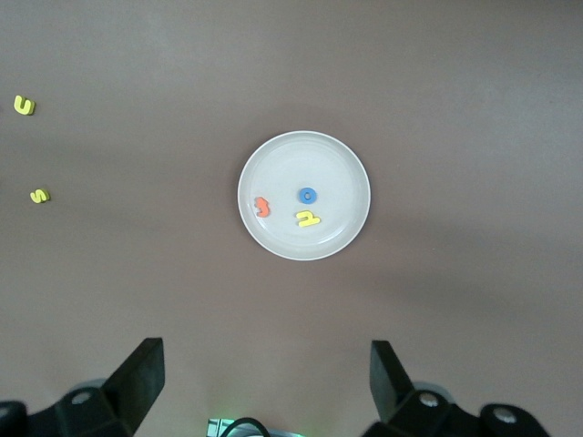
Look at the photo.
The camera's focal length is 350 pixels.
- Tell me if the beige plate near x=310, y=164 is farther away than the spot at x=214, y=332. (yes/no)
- No.
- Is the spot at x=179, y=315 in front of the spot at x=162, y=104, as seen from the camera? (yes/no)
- No.
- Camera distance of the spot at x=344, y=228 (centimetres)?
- 55.1 cm.
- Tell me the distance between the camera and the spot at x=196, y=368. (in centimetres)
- 65.1 cm.
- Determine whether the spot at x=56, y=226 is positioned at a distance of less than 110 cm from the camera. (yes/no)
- Yes.
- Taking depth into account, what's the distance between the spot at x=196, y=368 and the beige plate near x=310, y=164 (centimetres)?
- 43.1 cm.
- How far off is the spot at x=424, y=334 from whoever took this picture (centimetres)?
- 60.5 cm.
